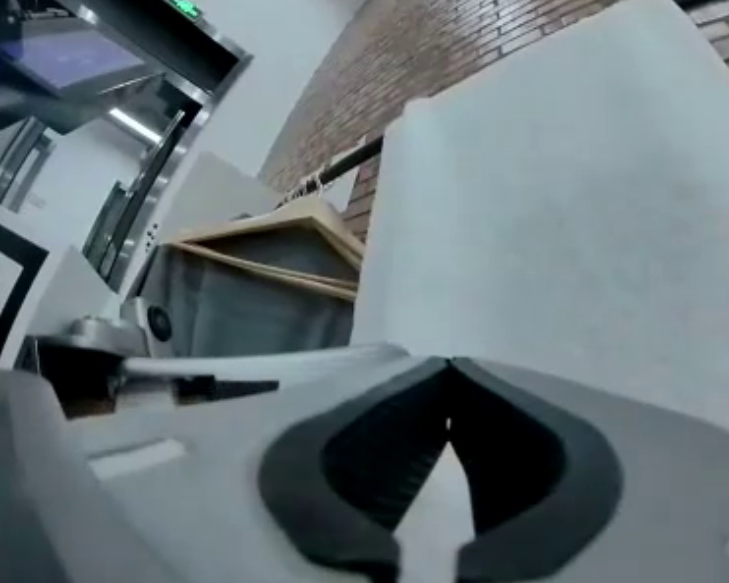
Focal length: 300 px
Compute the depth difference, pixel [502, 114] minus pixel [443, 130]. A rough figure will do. -55 millimeters
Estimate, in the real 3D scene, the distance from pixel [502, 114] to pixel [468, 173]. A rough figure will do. 65 millimeters
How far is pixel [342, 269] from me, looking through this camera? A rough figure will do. 502 millimeters
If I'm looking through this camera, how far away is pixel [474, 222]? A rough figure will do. 208 millimeters
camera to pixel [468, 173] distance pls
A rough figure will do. 224 millimeters
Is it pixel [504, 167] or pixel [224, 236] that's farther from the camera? Pixel [224, 236]
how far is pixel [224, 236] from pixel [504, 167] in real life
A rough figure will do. 469 millimeters
